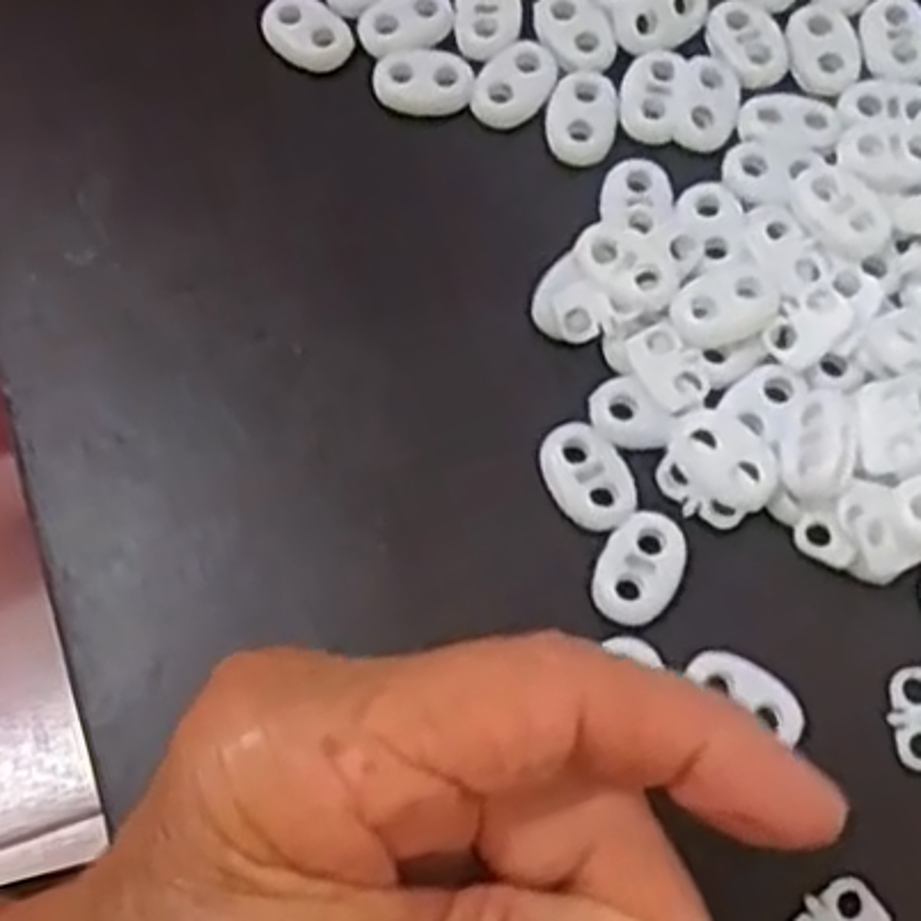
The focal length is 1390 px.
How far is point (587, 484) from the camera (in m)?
0.274
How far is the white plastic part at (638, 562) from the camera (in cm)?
26.7
